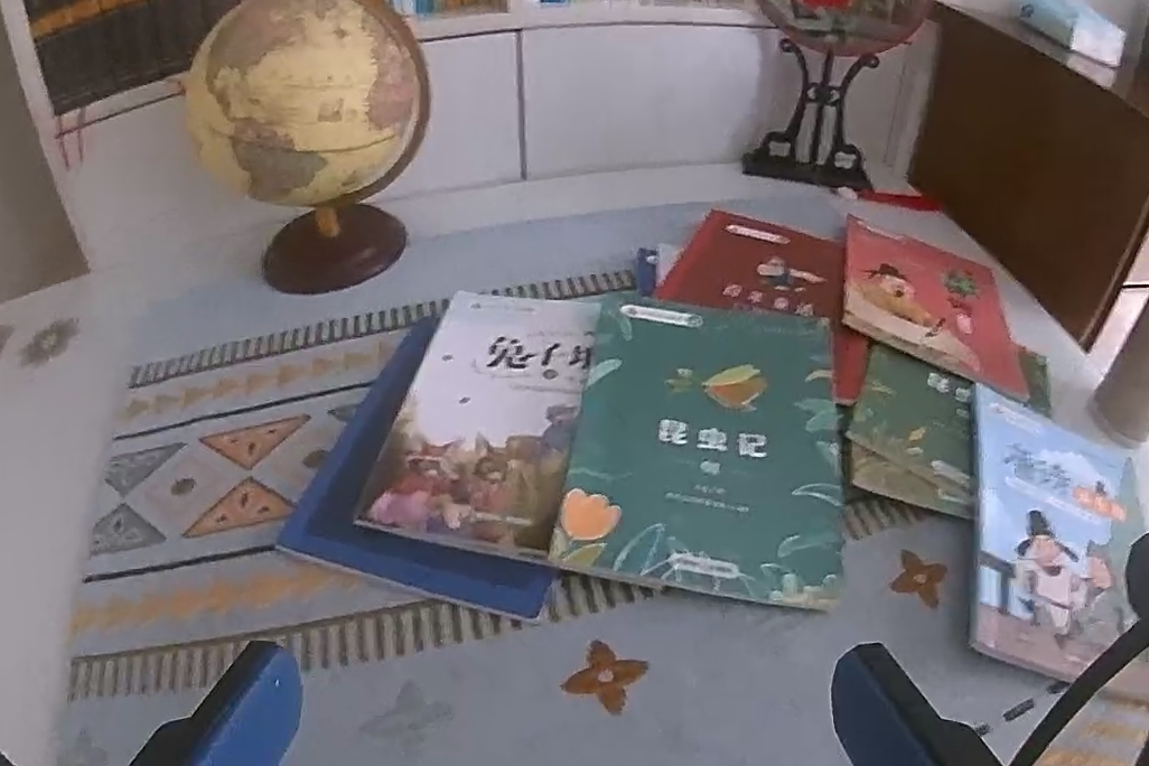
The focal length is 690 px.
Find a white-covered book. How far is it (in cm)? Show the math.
Pixel: (474, 427)
Edges: (405, 398), (572, 434)
Size in pixels = sqrt((572 - 405)^2 + (434 - 398)^2) = 171 px
Actual size ≈ 11.5 cm
Depth = focal length * actual size / size in pixels = 690 * 11.5 / 171 = 46.4 cm
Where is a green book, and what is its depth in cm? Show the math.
Pixel: (709, 455)
Edges: (576, 427), (840, 471)
Size in pixels = sqrt((840 - 576)^2 + (471 - 427)^2) = 268 px
Actual size ≈ 16.8 cm
Depth = focal length * actual size / size in pixels = 690 * 16.8 / 268 = 43.3 cm
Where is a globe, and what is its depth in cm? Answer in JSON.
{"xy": [306, 96], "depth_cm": 41.6}
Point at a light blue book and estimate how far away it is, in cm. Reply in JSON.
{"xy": [1056, 550], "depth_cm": 36.2}
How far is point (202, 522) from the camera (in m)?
0.404
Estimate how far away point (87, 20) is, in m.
0.445
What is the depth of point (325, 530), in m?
0.396
